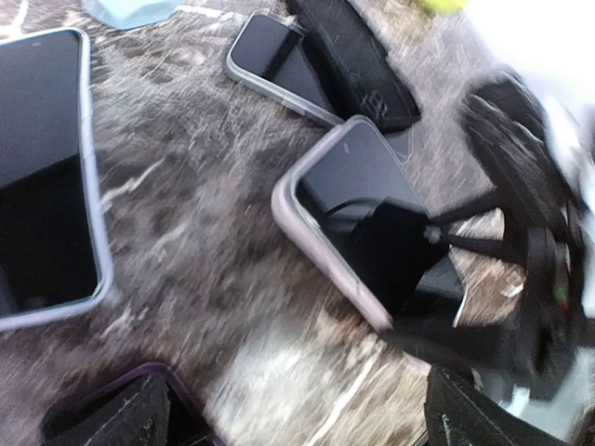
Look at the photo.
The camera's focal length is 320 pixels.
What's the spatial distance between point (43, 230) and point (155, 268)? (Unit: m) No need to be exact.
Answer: Best guess: 0.06 m.
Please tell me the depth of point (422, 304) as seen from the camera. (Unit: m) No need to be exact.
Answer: Close to 0.17 m.
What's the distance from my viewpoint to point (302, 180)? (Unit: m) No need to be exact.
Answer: The camera is 0.14 m from point (302, 180).
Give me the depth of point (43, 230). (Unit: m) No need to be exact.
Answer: It's 0.11 m away.
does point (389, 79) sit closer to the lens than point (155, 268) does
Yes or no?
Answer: no
